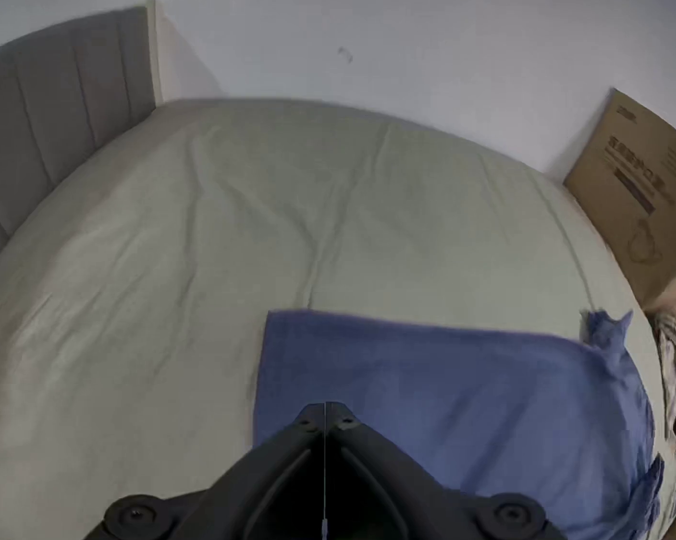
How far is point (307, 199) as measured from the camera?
1.239ft

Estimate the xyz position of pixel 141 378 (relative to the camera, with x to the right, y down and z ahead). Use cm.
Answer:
(-16.7, 9.0, 18.0)

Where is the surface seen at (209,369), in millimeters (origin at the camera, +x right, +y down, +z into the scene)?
(-107, 82, 201)

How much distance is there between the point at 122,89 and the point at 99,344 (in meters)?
0.703

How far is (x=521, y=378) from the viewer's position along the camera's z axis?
247mm

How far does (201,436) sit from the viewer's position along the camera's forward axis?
0.163 m

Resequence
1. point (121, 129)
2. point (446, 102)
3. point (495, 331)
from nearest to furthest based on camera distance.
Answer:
1. point (495, 331)
2. point (121, 129)
3. point (446, 102)

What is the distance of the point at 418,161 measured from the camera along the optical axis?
1.795 ft

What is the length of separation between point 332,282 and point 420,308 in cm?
9.9

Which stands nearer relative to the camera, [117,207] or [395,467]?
[395,467]

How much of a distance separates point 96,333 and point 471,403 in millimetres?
375

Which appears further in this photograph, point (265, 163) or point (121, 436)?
point (265, 163)

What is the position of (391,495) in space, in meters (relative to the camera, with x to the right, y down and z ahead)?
(0.014, 0.055, 0.051)

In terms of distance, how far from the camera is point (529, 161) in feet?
2.662

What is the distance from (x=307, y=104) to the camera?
715mm

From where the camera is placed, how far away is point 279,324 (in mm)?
241

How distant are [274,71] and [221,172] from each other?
19.97 inches

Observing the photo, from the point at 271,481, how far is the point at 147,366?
7.90 inches

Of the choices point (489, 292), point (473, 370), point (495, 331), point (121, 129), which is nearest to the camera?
point (473, 370)

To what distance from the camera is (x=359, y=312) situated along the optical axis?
0.875 feet

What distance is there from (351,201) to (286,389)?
28.0cm

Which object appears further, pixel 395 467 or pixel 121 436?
pixel 121 436

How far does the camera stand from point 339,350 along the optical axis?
23.4cm
